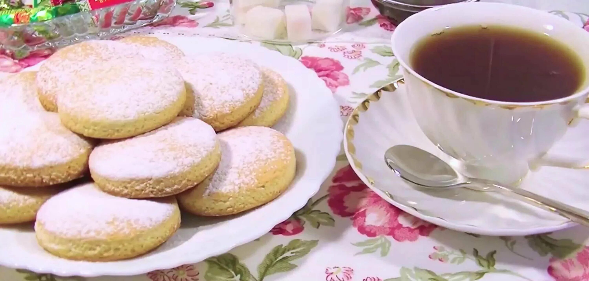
> Which is farther out, the cookie at (104, 224) or the surface at (454, 32)?
The surface at (454, 32)
> Quick one: the surface at (481, 107) or the white sugar cube at (264, 23), which is farther out from the camera?
The white sugar cube at (264, 23)
> How far off is the surface at (581, 135) from whoever took this picture (centimeters)?
37.3 cm
> How far back from the lens is the surface at (265, 170) (centimeters)?
33.3 cm
> Distance between the surface at (454, 32) and the cookie at (104, 224) please
Report lengths in centimeters.
18.2 cm
> what is distance between the surface at (265, 170) and the white sugar cube at (264, 23)
Report lengths in centimeters.
17.8 cm
> what's the real distance the surface at (581, 135) to the surface at (481, 107)
Report lengths in centimeters.
8.2 cm
